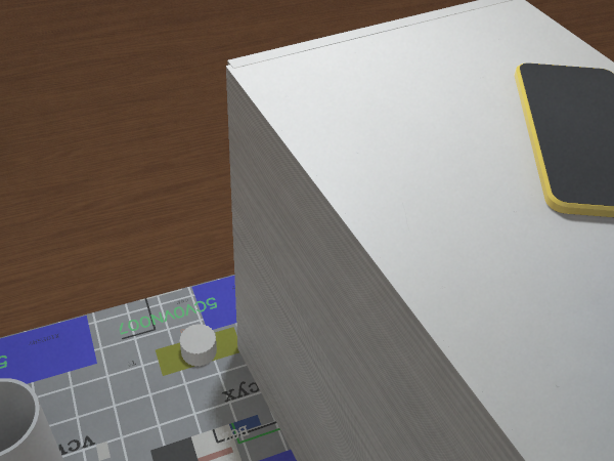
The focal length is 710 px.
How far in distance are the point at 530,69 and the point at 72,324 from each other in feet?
1.71

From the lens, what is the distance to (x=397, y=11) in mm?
2707

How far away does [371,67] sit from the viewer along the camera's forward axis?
1.629 feet

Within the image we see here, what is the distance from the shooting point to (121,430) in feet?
2.19

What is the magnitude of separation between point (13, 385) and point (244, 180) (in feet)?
0.83

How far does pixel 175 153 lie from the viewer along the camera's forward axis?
6.817 feet

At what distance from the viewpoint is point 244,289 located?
2.089 feet

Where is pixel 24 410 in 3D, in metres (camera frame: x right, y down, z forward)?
(-0.238, 0.151, 0.604)

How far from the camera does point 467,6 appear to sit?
0.56m

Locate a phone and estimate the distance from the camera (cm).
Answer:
[588,143], 43.4 cm

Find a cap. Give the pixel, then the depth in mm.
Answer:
[198,344], 711 mm

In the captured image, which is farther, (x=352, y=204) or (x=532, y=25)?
(x=532, y=25)

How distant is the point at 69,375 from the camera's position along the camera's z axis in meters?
0.71

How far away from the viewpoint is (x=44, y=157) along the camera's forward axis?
2.04 metres

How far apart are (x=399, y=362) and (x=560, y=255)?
0.10 metres

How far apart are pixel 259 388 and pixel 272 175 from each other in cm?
30.1

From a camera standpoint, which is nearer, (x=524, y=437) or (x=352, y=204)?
(x=524, y=437)

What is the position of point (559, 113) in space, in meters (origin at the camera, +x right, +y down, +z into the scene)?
(0.162, -0.075, 0.454)
